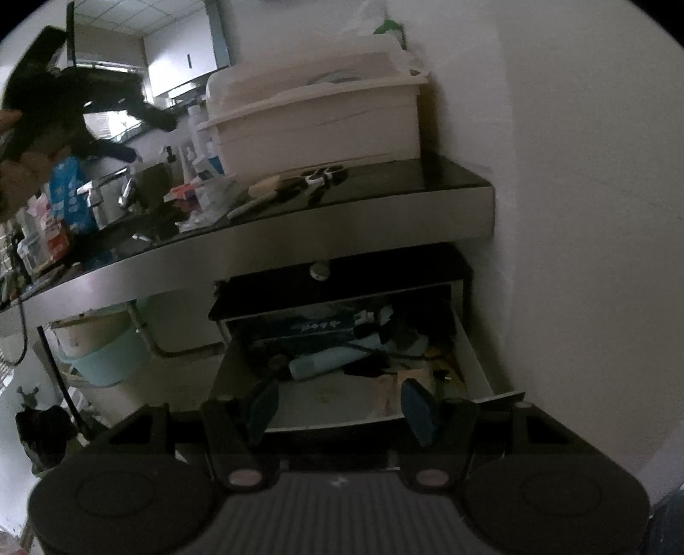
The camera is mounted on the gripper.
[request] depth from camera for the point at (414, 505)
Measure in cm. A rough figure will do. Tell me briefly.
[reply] Close to 5 cm.
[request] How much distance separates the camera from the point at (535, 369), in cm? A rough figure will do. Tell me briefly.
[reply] I'd say 31 cm.
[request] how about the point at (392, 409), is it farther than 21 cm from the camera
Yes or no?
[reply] yes
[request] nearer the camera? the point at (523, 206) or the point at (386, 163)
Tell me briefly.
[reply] The point at (523, 206), by the look of it.
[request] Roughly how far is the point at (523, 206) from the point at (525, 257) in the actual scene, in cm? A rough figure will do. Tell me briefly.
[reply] The distance is about 6 cm.
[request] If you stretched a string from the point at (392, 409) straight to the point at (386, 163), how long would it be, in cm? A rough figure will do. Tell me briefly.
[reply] Roughly 39 cm.
